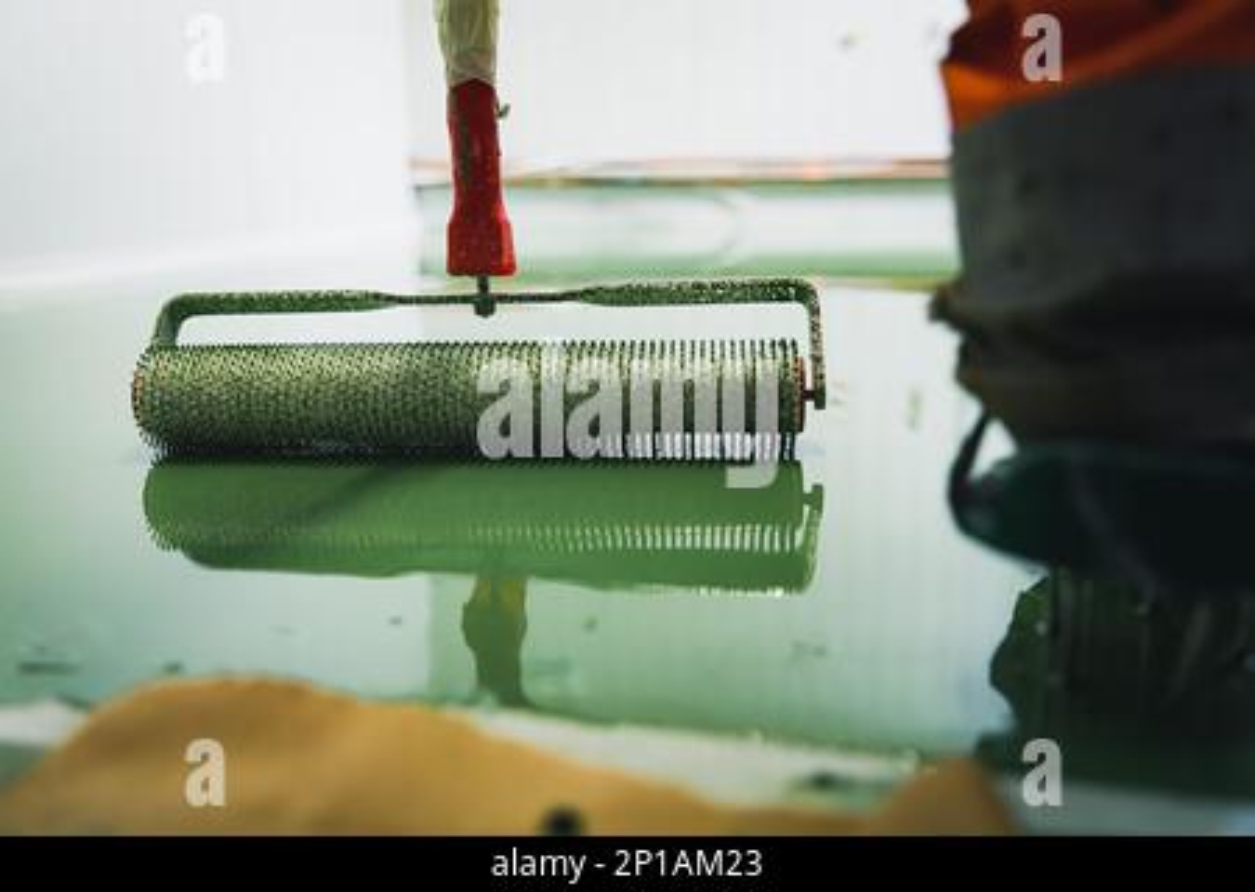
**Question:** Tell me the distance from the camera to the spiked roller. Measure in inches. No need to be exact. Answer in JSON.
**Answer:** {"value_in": 29}

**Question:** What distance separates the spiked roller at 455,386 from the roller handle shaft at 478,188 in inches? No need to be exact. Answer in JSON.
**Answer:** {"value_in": 3}

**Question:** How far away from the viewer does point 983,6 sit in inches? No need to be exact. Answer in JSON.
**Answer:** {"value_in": 21}

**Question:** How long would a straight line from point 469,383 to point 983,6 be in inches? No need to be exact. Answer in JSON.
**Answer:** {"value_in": 11}

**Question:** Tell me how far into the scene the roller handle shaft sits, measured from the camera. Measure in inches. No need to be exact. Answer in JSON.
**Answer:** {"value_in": 30}

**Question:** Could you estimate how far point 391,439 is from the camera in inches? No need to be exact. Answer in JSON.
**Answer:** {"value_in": 29}

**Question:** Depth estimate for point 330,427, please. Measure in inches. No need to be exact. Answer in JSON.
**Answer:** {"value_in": 29}

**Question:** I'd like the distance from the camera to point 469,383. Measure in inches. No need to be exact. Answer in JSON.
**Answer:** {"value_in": 28}

